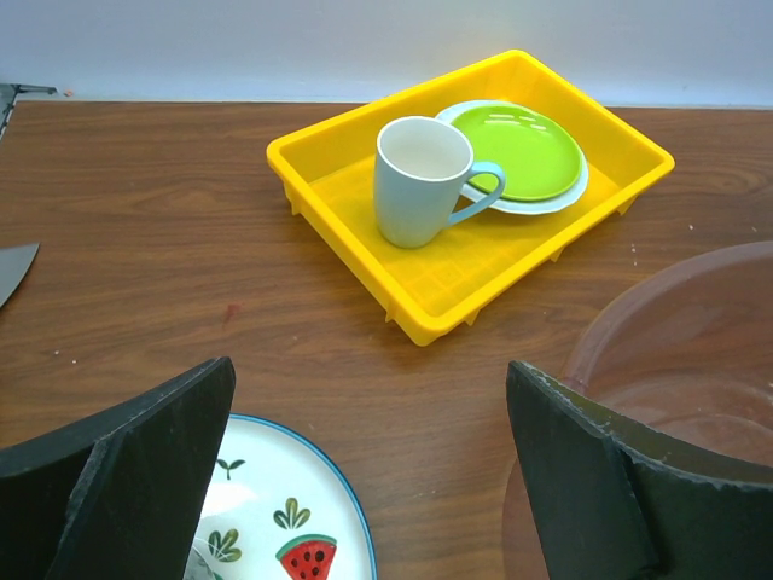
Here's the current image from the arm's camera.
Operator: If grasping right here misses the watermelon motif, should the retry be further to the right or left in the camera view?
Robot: left
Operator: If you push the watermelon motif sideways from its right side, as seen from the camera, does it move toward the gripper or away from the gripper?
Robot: away from the gripper
